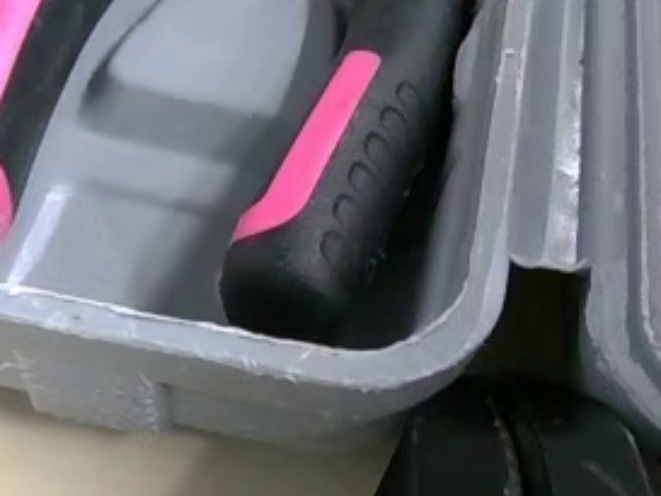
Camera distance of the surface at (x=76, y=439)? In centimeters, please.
9.3
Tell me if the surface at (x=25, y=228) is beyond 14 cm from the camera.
Nope
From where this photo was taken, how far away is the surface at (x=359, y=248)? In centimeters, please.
8.8
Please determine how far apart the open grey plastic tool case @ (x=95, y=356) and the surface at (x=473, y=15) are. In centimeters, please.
6.4
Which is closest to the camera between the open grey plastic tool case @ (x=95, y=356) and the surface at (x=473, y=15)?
open grey plastic tool case @ (x=95, y=356)
